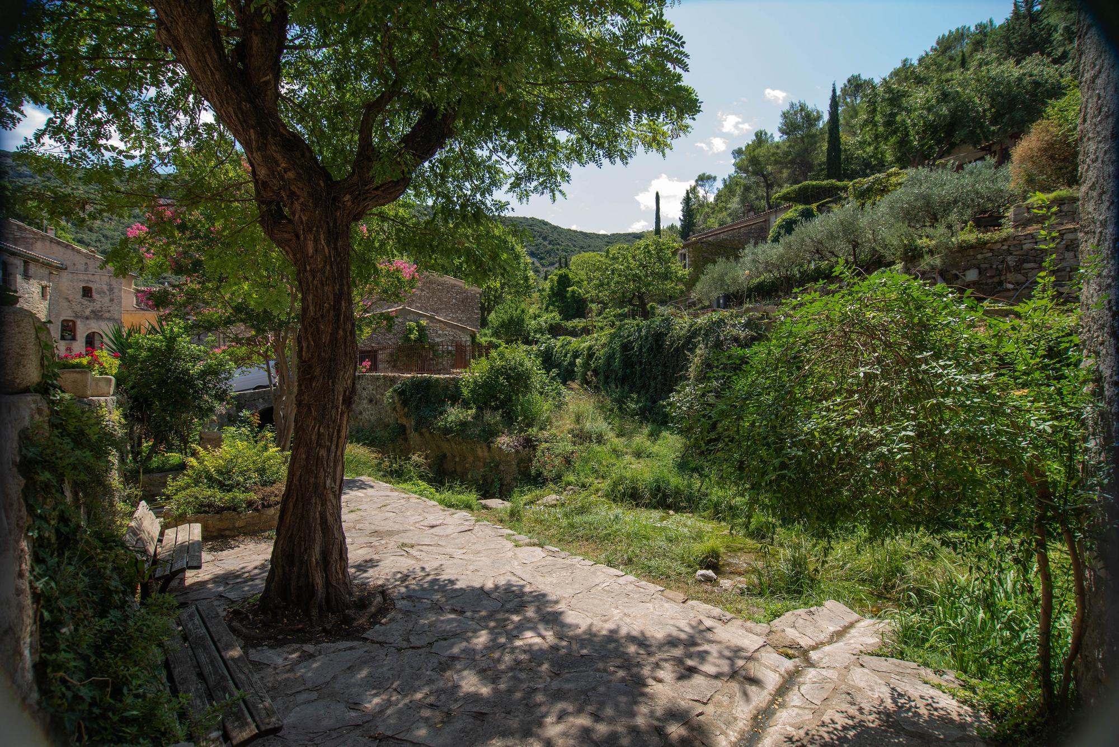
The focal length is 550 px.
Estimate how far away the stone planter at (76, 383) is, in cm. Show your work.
Edge pixels: (57, 380), (91, 380)
True span ≈ 30.5 cm
Apparent span = 91 - 57 = 34 px
Distance = focal length · true span / apparent span = 550 · 30.5 / 34 = 493.4 cm
